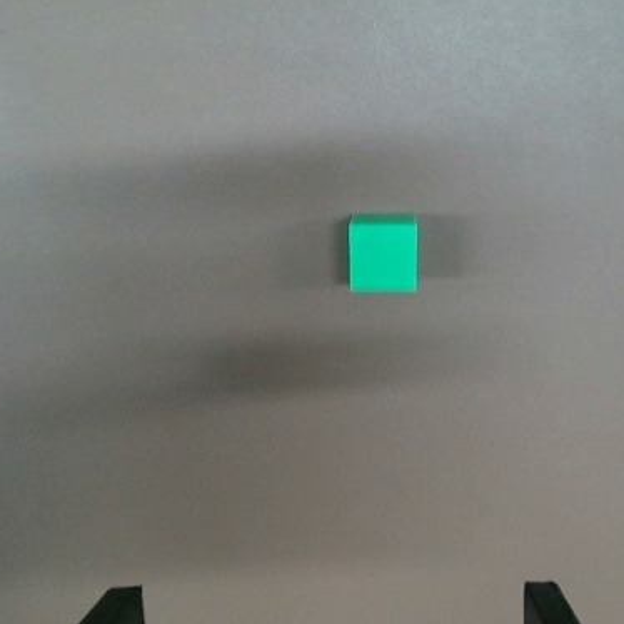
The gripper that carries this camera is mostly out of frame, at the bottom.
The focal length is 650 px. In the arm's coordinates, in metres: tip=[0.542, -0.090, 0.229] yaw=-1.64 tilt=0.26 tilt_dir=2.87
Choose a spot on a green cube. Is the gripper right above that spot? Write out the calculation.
Green cube: at (382, 252)
Going straight down, the gripper lands at: (375, 319)
Gap right in the image ~ 0.006 m
Gap up in the image ~ 0.046 m
Image right, in the arm's axes = (cos(yaw), sin(yaw)) = (cos(-1.64), sin(-1.64)) = (-0.069, -0.998)
Image up, in the arm's axes = (-sin(yaw), cos(yaw)) = (0.998, -0.069)
Move = gap right * image right + gap up * image up = 0.006 * (-0.069, -0.998) + 0.046 * (0.998, -0.069) = (0.045, -0.009) m
Goal = tip + move = (0.542, -0.090) + (0.045, -0.009) = (0.587, -0.099) m
Distance to move = sqrt(0.045**2 + (-0.009)**2) = 0.046 m
Lined up (within 0.02 m)? 0.046 >= 0.02, so no
